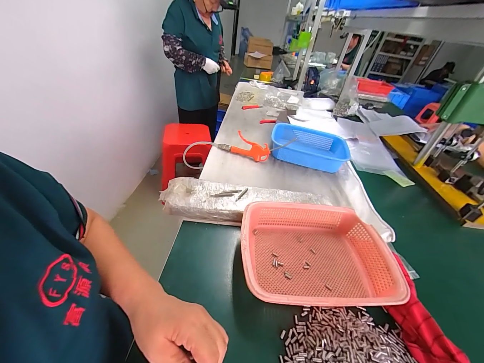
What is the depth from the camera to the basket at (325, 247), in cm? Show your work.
Edges: (241, 253), (396, 259)
Actual size parallel to the image plane: about 32.5 cm
Size in pixels = sqrt((396 - 241)^2 + (259 - 253)^2) = 155 px
Focal length: about 200 px
Distance from the camera = focal length * actual size / size in pixels = 200 * 32.5 / 155 = 41.9 cm
